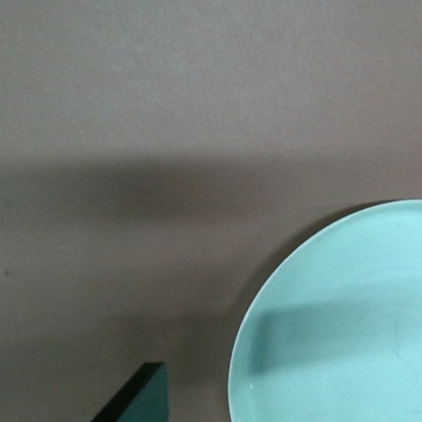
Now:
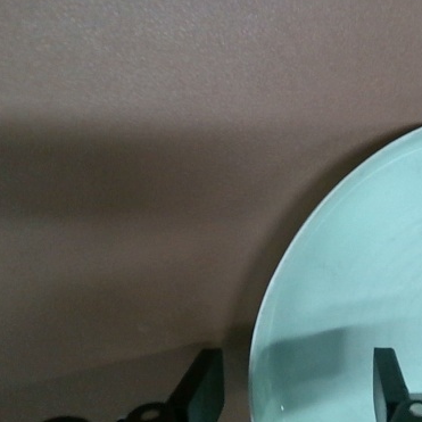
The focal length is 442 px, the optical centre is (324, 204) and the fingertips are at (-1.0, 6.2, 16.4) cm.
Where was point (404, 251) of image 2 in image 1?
[353, 296]
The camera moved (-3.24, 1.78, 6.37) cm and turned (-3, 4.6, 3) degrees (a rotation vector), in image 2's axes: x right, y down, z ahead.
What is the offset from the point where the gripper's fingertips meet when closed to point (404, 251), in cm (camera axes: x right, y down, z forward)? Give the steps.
In image 1: (353, 296)
Lens distortion: small
Without the rotation = (353, 296) rotated by (3, -4.6, -3) degrees = (321, 271)
Disparity in x = 321 - 404 = -83 px
Pixels from centre = 321 - 324 = -3 px
Depth = (focal length · move right - pixels from centre · move ahead) / disparity = (442 · (-3.24) - (-3) · 6.37) / (-83) = (-1432.08 - (-19.11)) / (-83) = -1412.97 / (-83) = 17.0 cm
Right of the camera = (x - centre x) · depth / focal length = (404 - 324) · 17.0 / 442 = 3.1 cm
Down from the camera = (y - centre y) · depth / focal length = (251 - 204) · 17.0 / 442 = 1.8 cm
From the fingertips = (right, down, depth) - fingertips = (3.1, 1.8, 17.0) - (-1.0, 6.2, 16.4) = (4.1, -4.4, 0.6) cm
Would closing now pinch that exact spot? no
